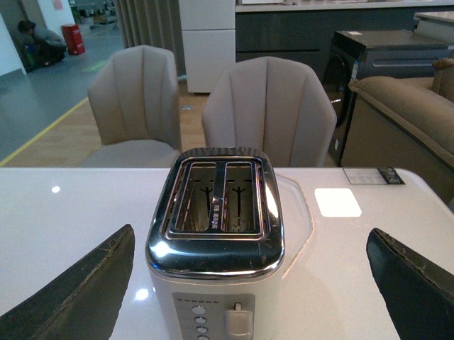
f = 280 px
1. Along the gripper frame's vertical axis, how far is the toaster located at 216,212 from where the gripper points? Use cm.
down: 13.8
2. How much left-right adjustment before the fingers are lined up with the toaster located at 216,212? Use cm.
left: 2.2
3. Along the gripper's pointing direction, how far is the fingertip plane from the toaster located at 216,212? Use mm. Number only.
190
